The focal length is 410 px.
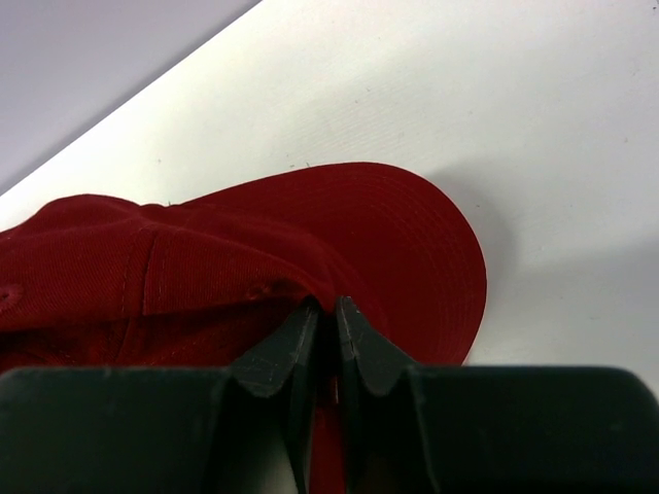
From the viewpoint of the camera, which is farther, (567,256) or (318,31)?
(318,31)

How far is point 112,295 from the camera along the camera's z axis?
0.14 meters

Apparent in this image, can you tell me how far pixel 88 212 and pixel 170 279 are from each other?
0.07 metres

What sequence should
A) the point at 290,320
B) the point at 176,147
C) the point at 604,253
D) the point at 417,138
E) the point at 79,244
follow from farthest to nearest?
the point at 176,147, the point at 417,138, the point at 604,253, the point at 79,244, the point at 290,320

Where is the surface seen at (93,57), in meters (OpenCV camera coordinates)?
(-0.238, -0.192, 0.407)

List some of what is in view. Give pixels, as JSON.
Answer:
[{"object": "red cap", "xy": [257, 247]}]

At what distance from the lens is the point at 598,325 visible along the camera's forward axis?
25.4 centimetres

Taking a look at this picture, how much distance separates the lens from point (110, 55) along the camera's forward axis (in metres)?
0.41

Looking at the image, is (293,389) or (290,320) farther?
(290,320)

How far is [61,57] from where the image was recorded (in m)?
0.40

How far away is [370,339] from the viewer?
0.317 feet

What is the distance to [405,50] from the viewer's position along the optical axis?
12.41 inches

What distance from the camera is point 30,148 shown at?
0.54 metres

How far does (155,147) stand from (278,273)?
0.38m

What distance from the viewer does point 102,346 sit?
14.6 cm

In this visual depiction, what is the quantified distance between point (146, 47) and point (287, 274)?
1.284ft

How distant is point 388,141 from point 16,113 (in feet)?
1.43

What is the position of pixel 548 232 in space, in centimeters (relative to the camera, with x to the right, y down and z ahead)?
(14.7, -0.9, 26.8)
